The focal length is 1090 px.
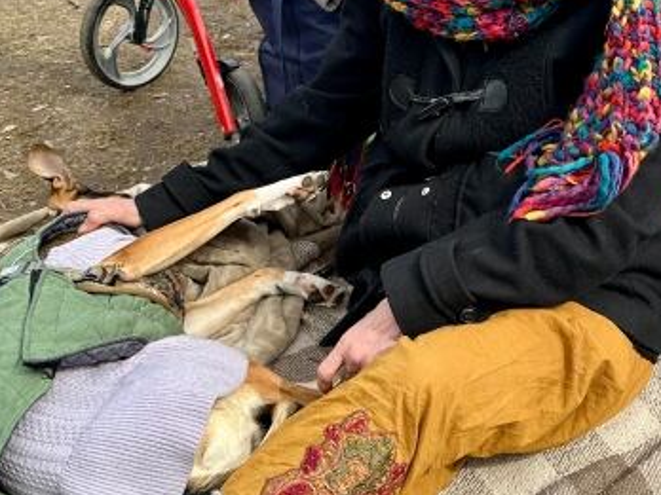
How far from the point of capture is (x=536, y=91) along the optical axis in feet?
6.05

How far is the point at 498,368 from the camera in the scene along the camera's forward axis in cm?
175

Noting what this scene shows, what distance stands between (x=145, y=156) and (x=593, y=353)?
69.7 inches

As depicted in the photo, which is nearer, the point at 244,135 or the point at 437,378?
the point at 437,378

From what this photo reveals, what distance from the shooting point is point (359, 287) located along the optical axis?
6.99ft

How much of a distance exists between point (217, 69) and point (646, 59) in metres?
1.60

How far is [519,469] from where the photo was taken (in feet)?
6.57

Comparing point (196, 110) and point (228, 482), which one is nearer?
point (228, 482)

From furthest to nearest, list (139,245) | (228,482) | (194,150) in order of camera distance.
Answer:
(194,150)
(139,245)
(228,482)

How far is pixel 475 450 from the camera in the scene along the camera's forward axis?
183cm

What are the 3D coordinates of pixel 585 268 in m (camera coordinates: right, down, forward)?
(0.42, 0.03, 1.76)

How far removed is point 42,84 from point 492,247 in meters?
2.40

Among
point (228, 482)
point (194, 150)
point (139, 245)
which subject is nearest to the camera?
point (228, 482)

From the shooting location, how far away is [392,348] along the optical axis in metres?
1.77

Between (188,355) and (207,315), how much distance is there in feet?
1.13

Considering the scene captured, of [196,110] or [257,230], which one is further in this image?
[196,110]

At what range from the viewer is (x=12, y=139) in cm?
338

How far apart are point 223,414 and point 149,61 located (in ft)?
6.92

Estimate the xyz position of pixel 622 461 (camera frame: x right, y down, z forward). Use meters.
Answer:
(0.53, 0.39, 2.00)

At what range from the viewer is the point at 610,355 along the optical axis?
1838mm

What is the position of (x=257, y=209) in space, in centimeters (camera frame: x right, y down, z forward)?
(-16, -8, 237)

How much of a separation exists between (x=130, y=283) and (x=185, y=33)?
2152 mm

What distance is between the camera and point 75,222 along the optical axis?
2.35 metres
